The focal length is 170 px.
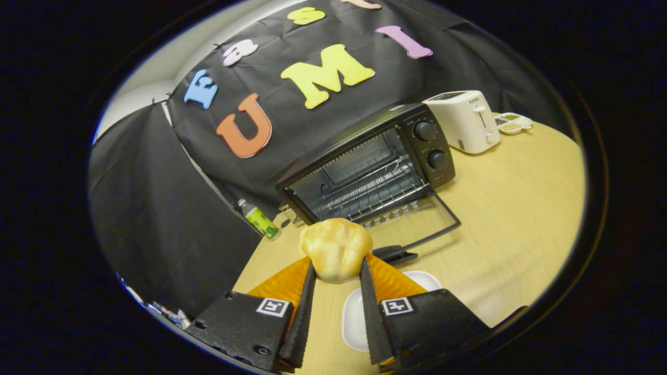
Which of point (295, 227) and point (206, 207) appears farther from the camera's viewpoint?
point (206, 207)

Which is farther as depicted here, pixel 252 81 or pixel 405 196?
pixel 252 81

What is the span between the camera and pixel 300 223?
1.701ft

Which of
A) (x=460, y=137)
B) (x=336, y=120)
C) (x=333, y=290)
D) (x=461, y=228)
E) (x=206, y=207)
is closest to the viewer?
(x=461, y=228)

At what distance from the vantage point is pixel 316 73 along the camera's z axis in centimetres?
53.9

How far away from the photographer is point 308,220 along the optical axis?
1.143ft

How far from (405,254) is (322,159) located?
21.8 cm

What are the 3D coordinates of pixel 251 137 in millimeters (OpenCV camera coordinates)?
(-396, -277, 658)

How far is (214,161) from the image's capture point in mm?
690

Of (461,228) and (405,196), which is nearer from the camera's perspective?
(461,228)

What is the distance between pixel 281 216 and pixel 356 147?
22.41 inches

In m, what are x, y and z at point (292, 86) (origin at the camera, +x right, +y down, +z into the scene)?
(-0.199, -0.517, 0.570)

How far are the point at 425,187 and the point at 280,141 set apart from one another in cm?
60.2

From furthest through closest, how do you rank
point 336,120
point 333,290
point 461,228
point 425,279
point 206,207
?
point 206,207 > point 336,120 > point 333,290 > point 461,228 > point 425,279

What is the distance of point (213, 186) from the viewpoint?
74.7 cm

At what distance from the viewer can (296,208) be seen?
13.26 inches

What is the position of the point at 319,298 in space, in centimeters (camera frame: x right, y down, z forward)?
(-3.3, 21.6, 22.8)

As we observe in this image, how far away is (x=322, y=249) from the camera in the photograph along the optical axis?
12.0 centimetres

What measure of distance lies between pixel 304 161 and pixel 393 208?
0.740 ft

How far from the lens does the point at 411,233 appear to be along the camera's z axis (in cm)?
26.0

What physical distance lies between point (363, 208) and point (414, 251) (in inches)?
6.05

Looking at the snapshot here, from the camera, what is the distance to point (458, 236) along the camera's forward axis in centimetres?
19.4

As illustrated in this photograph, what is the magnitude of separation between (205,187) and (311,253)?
0.93 meters
